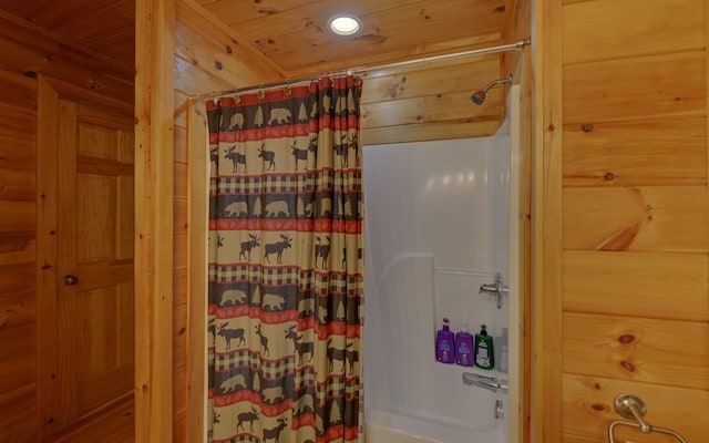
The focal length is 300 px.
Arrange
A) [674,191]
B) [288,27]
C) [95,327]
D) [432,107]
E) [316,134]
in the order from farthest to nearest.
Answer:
[95,327]
[432,107]
[288,27]
[316,134]
[674,191]

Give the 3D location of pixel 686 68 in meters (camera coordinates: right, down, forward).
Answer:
(0.81, -0.37, 0.73)

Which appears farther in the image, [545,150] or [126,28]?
[126,28]

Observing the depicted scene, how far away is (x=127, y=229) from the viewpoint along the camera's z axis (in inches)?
87.9

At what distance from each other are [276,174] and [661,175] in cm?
117

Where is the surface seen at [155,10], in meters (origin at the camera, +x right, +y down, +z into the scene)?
(-0.75, -0.80, 1.13)

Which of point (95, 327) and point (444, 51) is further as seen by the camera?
point (95, 327)

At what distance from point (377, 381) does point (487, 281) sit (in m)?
0.85

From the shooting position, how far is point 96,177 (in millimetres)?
2055

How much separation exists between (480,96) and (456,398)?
5.11 ft

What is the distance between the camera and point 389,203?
180 cm

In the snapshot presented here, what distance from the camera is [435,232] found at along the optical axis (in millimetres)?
1720

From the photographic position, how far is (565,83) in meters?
0.80

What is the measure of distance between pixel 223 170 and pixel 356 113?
2.01ft

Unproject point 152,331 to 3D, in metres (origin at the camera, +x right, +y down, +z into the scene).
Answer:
(-0.77, 0.42, 1.13)

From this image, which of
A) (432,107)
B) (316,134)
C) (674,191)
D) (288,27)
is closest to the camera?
(674,191)

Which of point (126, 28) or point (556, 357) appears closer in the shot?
point (556, 357)

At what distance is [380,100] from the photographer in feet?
5.85

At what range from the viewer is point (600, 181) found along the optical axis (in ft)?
2.52

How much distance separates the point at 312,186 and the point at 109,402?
2.32 m

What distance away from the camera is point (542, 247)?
804 millimetres

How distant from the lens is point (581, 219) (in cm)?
78

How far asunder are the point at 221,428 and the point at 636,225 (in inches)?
62.4
